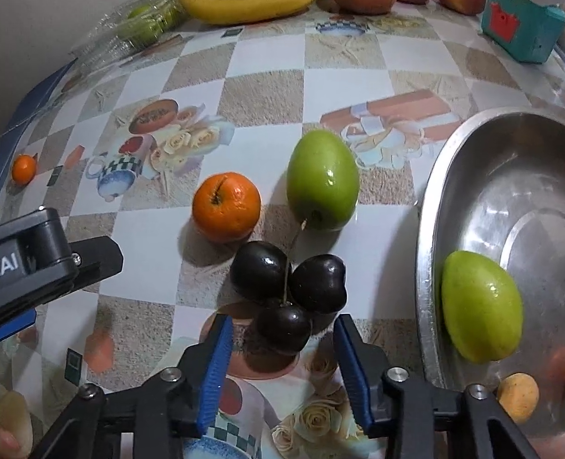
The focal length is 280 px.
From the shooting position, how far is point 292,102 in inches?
7.46

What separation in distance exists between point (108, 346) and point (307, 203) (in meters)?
0.151

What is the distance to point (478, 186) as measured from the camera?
13.5 cm

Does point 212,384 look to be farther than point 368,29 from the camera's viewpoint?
No

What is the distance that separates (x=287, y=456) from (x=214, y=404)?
2.74 inches

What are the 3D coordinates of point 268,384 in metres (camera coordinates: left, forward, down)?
(0.007, 0.123, 0.075)

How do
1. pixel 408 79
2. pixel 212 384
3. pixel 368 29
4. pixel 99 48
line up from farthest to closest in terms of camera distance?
pixel 99 48, pixel 368 29, pixel 408 79, pixel 212 384

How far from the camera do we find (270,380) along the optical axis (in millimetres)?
123

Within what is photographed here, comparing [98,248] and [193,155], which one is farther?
[193,155]

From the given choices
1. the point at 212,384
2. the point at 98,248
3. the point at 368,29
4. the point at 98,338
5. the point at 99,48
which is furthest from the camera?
the point at 99,48

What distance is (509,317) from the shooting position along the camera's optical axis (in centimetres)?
8.4

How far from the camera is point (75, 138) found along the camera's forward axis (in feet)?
0.794

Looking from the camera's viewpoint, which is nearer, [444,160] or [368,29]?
[444,160]

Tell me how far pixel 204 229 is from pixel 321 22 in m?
0.244

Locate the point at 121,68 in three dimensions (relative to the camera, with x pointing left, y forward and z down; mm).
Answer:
(206, 280, -214)

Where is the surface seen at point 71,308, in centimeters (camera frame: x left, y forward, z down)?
(15.7, 16.1, 5.6)

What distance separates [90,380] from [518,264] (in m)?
0.277

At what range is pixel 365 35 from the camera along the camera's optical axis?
21.1cm

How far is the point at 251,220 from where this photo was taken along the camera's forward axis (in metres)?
0.140

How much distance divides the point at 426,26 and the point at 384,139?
18.7cm

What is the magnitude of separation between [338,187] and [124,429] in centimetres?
12.2

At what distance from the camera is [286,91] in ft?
0.638

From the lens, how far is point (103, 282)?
6.45 inches
